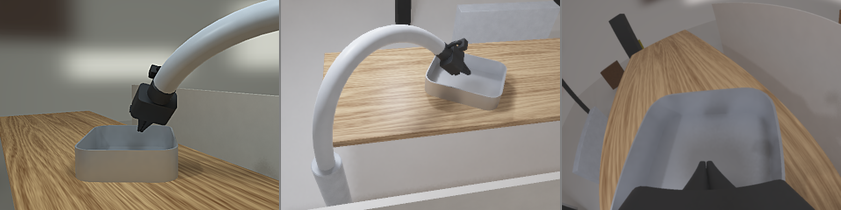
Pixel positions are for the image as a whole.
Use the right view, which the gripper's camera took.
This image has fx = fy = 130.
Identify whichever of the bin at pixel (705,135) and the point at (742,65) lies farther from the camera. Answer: point at (742,65)
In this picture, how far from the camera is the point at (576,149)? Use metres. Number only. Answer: 1.441
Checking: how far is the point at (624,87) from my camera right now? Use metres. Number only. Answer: 0.517
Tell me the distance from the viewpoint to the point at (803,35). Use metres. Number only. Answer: 0.320
